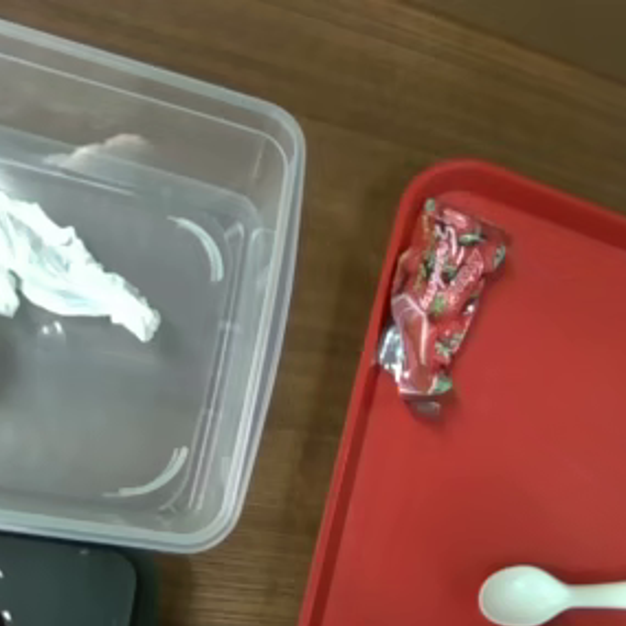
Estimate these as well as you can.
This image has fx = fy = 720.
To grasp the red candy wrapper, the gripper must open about 1.9 inches.
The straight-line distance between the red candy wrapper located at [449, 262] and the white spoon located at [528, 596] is 7.4 inches.
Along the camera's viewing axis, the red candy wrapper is 15.9 inches out.
